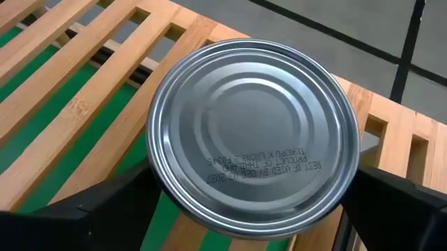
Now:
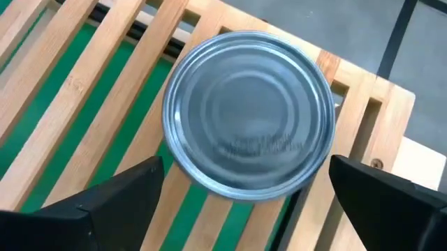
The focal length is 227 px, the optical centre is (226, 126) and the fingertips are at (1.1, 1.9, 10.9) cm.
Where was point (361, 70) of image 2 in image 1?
[397, 104]
